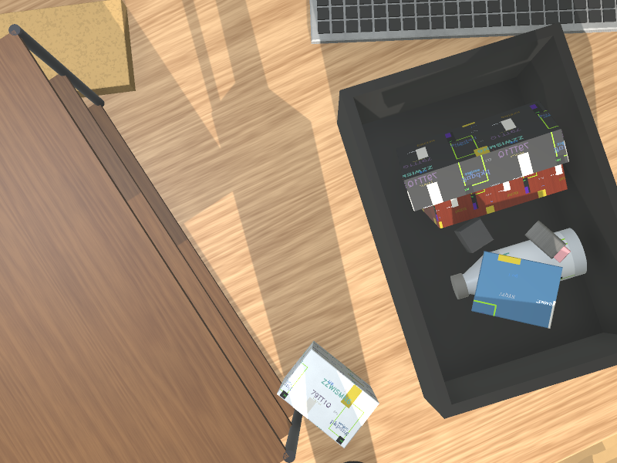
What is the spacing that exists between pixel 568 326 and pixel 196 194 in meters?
0.519

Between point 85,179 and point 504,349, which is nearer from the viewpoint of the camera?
point 85,179

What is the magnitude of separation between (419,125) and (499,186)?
0.538ft

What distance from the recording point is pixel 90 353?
0.726 metres

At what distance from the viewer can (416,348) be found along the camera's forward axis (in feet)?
2.938

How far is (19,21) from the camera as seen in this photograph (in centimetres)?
102.0

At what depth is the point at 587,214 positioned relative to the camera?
3.049 ft

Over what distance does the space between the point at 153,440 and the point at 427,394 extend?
36.4 centimetres

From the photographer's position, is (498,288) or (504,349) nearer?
(498,288)

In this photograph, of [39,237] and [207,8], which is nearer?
[39,237]

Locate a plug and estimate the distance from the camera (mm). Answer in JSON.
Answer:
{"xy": [547, 241], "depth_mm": 905}

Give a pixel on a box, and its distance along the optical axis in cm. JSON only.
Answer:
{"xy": [481, 155], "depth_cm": 81.6}

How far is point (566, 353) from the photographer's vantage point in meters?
0.934

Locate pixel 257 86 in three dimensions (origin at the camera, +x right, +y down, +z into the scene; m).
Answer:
(-0.069, -0.196, 1.041)

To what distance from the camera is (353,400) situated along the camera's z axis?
2.772ft

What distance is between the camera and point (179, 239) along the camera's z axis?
101.5 cm

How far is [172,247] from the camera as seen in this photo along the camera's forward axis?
34.39 inches

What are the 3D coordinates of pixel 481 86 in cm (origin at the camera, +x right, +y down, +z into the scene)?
(23.0, -19.3, 102.0)

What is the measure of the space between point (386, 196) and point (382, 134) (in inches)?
3.28
